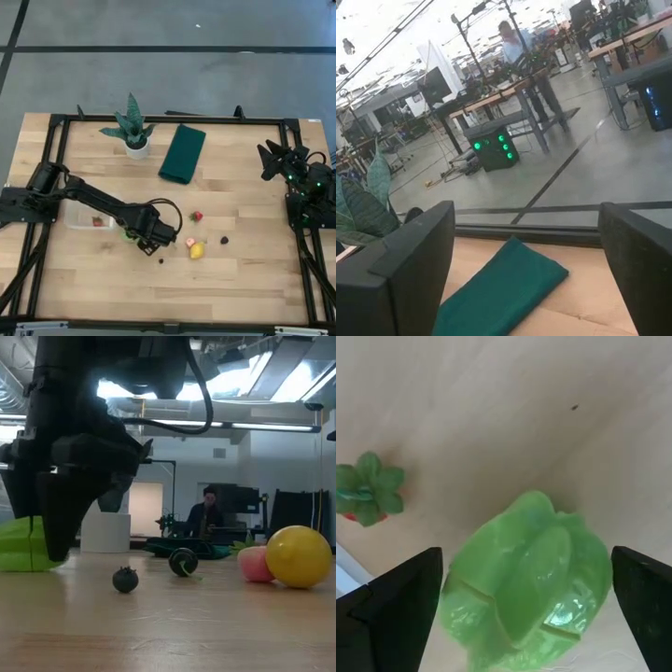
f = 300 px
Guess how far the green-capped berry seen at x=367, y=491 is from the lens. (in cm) 12.1
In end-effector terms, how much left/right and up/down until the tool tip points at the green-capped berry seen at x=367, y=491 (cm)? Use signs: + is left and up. [6.0, 2.0]
